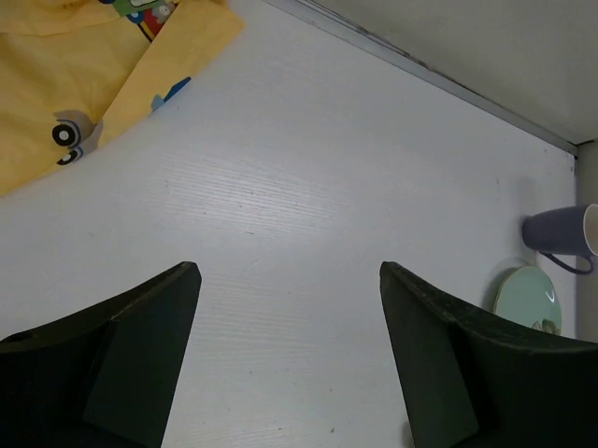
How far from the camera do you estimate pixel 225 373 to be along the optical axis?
368 mm

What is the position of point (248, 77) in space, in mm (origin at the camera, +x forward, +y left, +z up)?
(405, 60, 169)

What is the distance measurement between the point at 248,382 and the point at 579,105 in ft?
2.373

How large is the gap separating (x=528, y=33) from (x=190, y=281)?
567 mm

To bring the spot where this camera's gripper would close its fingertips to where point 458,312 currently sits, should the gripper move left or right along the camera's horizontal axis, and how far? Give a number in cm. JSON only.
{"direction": "right", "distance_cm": 4.5}

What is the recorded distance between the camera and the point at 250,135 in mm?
400

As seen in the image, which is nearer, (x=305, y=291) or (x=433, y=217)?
(x=305, y=291)

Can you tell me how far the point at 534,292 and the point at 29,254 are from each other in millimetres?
739

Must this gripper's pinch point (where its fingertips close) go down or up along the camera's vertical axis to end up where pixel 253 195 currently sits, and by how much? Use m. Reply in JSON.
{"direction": "up", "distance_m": 0.053}

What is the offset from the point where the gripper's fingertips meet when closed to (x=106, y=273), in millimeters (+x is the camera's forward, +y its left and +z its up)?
(173, 167, -23)

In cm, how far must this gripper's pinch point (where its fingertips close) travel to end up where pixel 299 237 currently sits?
27.1

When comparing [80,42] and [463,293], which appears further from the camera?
[463,293]

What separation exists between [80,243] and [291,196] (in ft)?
0.704

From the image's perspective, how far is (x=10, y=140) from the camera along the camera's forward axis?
0.292 meters

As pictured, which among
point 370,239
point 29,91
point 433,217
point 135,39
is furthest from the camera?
point 433,217

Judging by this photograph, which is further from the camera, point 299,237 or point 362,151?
point 362,151

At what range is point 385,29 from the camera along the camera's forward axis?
1.648 ft

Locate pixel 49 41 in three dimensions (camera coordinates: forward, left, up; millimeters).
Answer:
(304, 211, 158)

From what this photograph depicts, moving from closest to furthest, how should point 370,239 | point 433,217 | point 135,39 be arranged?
1. point 135,39
2. point 370,239
3. point 433,217

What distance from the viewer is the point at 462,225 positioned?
0.563 m

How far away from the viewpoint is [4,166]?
288mm

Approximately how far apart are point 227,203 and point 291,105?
0.471 ft

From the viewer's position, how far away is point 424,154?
535 millimetres

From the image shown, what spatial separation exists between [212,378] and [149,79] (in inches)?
11.68

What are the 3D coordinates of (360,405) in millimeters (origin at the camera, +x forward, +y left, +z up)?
(447, -72, -217)

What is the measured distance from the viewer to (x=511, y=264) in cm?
62.2

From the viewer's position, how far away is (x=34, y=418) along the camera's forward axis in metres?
0.062
